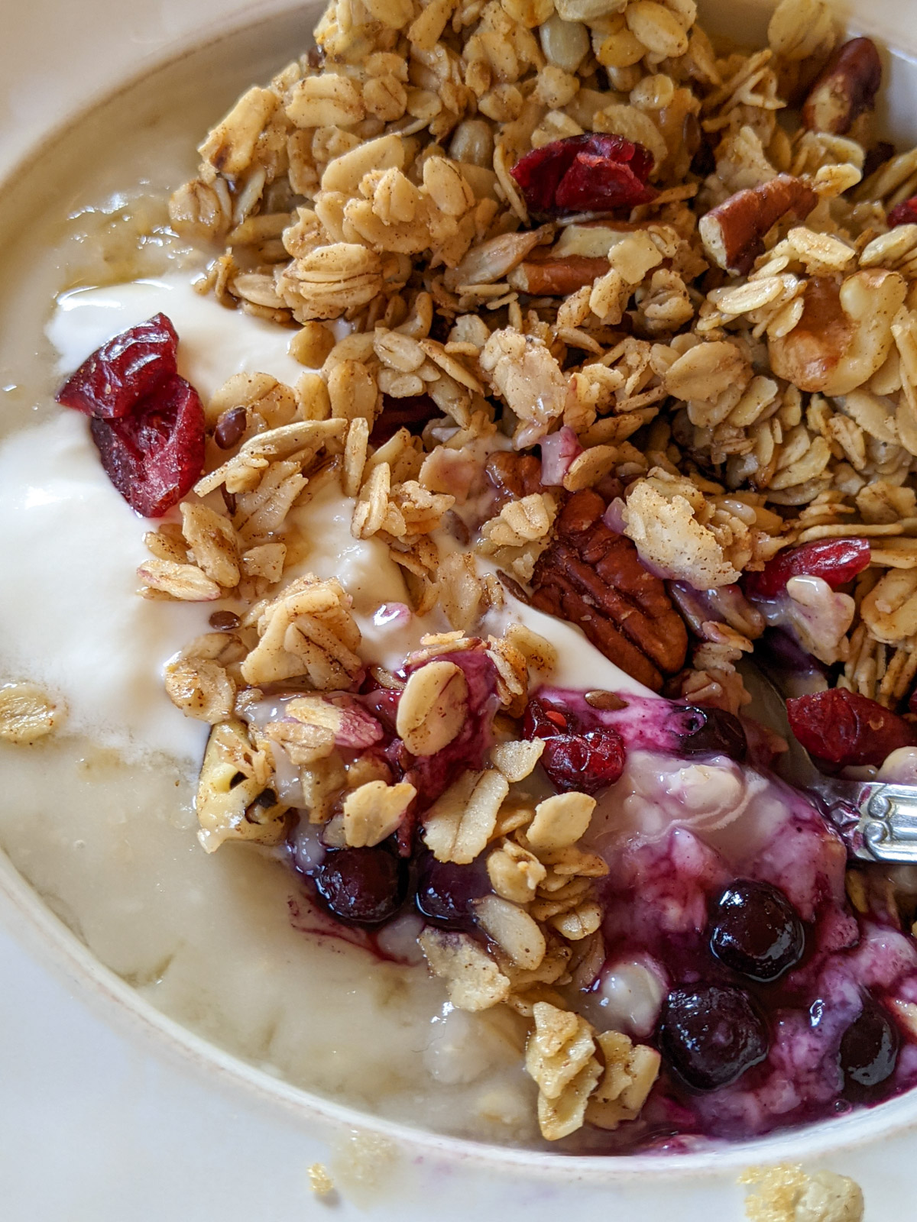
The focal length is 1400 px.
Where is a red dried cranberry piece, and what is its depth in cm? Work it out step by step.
Position in the image: (154, 447)
Edge pixels: (131, 507), (183, 378)
Span in the image = √((183 - 131)² + (507 - 378)²) = 139 px
Physical span ≈ 1.4 cm
Depth = focal length · physical span / span in the image = 1400 · 1.4 / 139 = 14.1 cm
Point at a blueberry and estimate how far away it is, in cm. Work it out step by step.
Position in the image: (712, 1036)
Edge pixels: (662, 1018), (767, 1054)
Span in the image = √((767 - 662)² + (1054 - 1018)²) = 111 px
Physical span ≈ 1.0 cm
Depth = focal length · physical span / span in the image = 1400 · 1.0 / 111 = 12.6 cm
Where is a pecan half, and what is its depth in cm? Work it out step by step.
Position in the image: (608, 593)
Edge pixels: (556, 522), (669, 674)
Span in the image = √((669 - 556)² + (674 - 522)²) = 189 px
Physical span ≈ 2.0 cm
Depth = focal length · physical span / span in the image = 1400 · 2.0 / 189 = 14.8 cm
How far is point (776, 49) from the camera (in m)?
0.160
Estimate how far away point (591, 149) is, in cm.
14.9
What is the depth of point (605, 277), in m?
0.147
